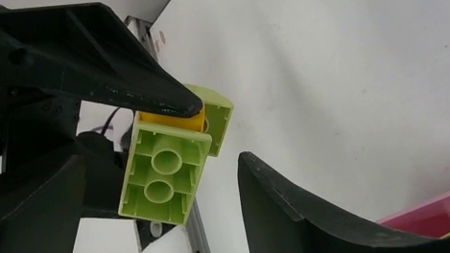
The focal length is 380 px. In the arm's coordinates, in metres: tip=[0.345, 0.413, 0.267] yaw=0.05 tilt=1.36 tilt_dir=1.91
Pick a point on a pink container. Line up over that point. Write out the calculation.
Pink container: at (442, 207)
Where the gripper would land: (204, 167)
Offset right in the picture ≈ 0.028 m
Offset up in the picture ≈ -0.010 m
Picture right, in the arm's axes = (cos(yaw), sin(yaw)) = (cos(0.05), sin(0.05)) = (0.999, 0.050)
Picture up, in the arm's axes = (-sin(yaw), cos(yaw)) = (-0.050, 0.999)
Move = offset right × picture right + offset up × picture up = 0.028 × (0.999, 0.050) + (-0.010) × (-0.050, 0.999) = (0.028, -0.009) m
Target = tip + move = (0.345, 0.413) + (0.028, -0.009) = (0.373, 0.404) m
Distance to move = √(0.028² + (-0.009)²) = 0.029 m
Lined up before moving (within 0.02 m)? 0.029 ≥ 0.02, so no
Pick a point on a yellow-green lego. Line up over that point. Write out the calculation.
Yellow-green lego: at (167, 157)
Where the gripper would land: (204, 167)
Offset right in the picture ≈ -0.013 m
Offset up in the picture ≈ 0.006 m
Picture right, in the arm's axes = (cos(yaw), sin(yaw)) = (cos(0.05), sin(0.05)) = (0.999, 0.050)
Picture up, in the arm's axes = (-sin(yaw), cos(yaw)) = (-0.050, 0.999)
Move = offset right × picture right + offset up × picture up = -0.013 × (0.999, 0.050) + 0.006 × (-0.050, 0.999) = (-0.013, 0.005) m
Target = tip + move = (0.345, 0.413) + (-0.013, 0.005) = (0.332, 0.418) m
Distance to move = √((-0.013)² + 0.005²) = 0.014 m
Lined up before moving (within 0.02 m)? 0.014 < 0.02, so yes
